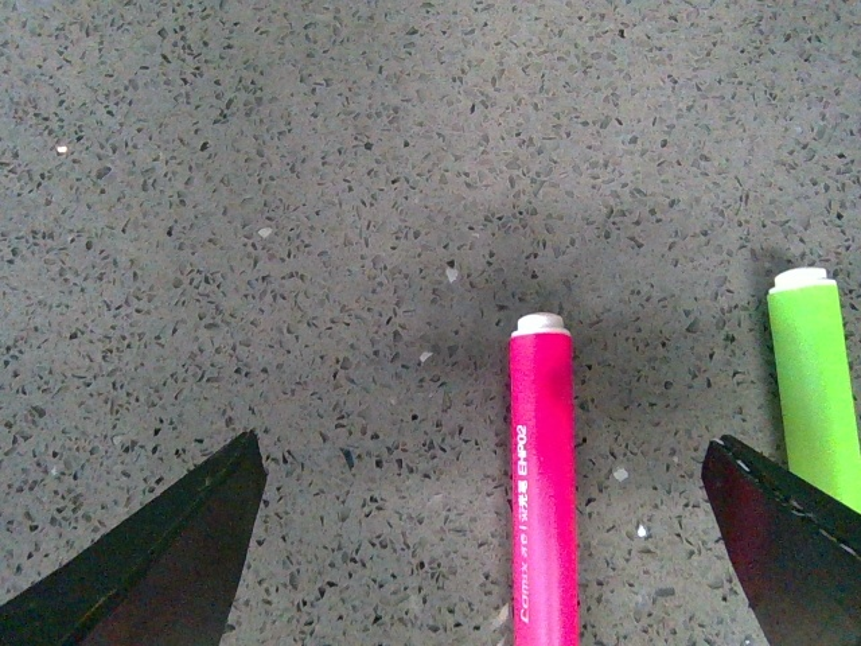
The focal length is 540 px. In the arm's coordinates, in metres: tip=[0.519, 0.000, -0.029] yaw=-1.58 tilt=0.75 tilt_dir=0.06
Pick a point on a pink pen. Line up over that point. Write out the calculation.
Pink pen: pixel (542, 485)
Going straight down, the gripper lands at: (469, 450)
Offset right in the image ≈ 0.017 m
Offset up in the image ≈ -0.008 m
Image right, in the arm's axes = (cos(yaw), sin(yaw)) = (cos(-1.58), sin(-1.58)) = (-0.009, -1.000)
Image up, in the arm's axes = (-sin(yaw), cos(yaw)) = (1.000, -0.009)
Move = offset right × image right + offset up × image up = 0.017 × (-0.009, -1.000) + (-0.008) × (1.000, -0.009) = (-0.008, -0.017) m
Target = tip + move = (0.519, 0.000) + (-0.008, -0.017) = (0.511, -0.017) m
Length of the move = √((-0.008)² + (-0.017)²) = 0.019 m
Lined up before moving (within 0.02 m)? 0.019 < 0.02, so yes
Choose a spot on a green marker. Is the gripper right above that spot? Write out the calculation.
Green marker: pixel (815, 382)
Going straight down, the gripper lands at: (469, 450)
Offset right in the image ≈ 0.083 m
Offset up in the image ≈ 0.017 m
Image right, in the arm's axes = (cos(yaw), sin(yaw)) = (cos(-1.58), sin(-1.58)) = (-0.009, -1.000)
Image up, in the arm's axes = (-sin(yaw), cos(yaw)) = (1.000, -0.009)
Move = offset right × image right + offset up × image up = 0.083 × (-0.009, -1.000) + 0.017 × (1.000, -0.009) = (0.016, -0.083) m
Target = tip + move = (0.519, 0.000) + (0.016, -0.083) = (0.535, -0.083) m
Length of the move = √(0.016² + (-0.083)²) = 0.085 m
Lined up (within 0.02 m)? 0.085 ≥ 0.02, so no
